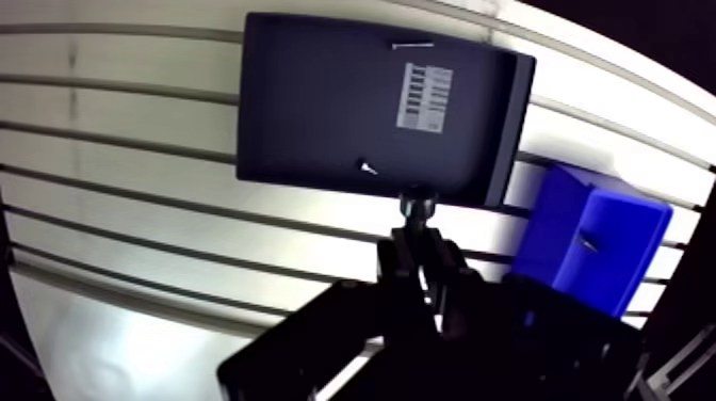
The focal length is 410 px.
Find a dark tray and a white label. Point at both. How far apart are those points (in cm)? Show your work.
Dark tray: pixel (319, 106), depth ≈ 30.3 cm
White label: pixel (425, 95), depth ≈ 29.7 cm
Offset across the image ≈ 8.1 cm
Depth offset = 30.3 - 29.7 = 0.6 cm
Total distance = √(offset across the image² + depth offset²) = √(8.1² + 0.6²) = 8.1 cm
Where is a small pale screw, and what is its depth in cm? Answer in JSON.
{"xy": [365, 166], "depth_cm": 31.6}
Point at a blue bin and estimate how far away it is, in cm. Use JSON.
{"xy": [607, 235], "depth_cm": 33.6}
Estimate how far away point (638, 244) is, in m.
0.293
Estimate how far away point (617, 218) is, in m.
0.326
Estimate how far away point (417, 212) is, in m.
0.165
